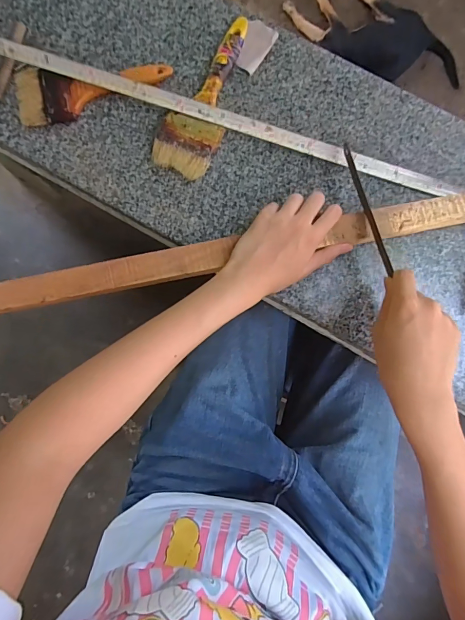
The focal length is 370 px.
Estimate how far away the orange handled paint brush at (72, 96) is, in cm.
45.3
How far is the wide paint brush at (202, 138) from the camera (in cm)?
44.8
